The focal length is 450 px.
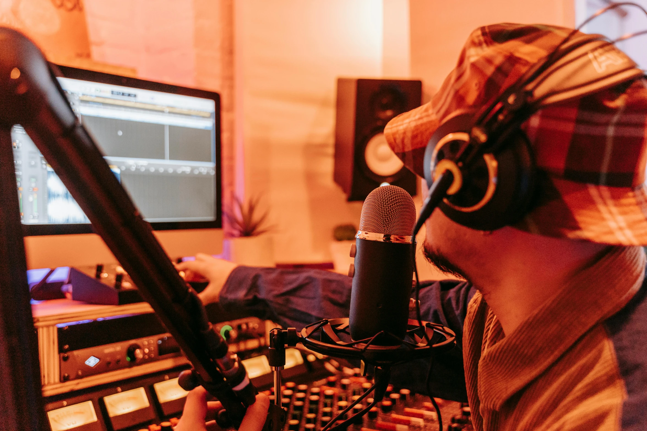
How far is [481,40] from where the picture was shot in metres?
0.53

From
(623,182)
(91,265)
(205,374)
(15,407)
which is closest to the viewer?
(15,407)

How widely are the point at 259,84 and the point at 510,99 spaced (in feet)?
4.72

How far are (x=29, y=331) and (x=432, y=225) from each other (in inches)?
19.6

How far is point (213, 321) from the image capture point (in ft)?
3.39

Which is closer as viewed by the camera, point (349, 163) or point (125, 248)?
point (125, 248)

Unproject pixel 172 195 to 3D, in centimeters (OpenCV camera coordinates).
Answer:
(-39, -5, 116)

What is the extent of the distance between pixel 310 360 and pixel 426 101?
1.39 meters

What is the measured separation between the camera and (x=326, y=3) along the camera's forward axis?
6.21 ft

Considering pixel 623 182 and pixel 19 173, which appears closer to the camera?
pixel 623 182

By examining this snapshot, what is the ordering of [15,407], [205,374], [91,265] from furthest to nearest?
[91,265]
[205,374]
[15,407]

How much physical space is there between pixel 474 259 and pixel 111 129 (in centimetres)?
86

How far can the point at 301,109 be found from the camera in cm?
186

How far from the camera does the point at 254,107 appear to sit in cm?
174

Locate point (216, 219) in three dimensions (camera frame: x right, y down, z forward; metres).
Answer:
(-0.30, 0.01, 1.26)

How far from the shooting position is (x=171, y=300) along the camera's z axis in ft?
1.15

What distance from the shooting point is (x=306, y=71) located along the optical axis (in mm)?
1870

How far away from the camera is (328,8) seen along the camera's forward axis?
1.90 metres

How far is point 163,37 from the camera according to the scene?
163cm

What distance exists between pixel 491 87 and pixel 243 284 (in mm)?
692

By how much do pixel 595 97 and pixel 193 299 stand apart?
452 millimetres

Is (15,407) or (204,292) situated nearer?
(15,407)

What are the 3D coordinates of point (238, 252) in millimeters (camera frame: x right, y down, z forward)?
(-253, 111, 1346)
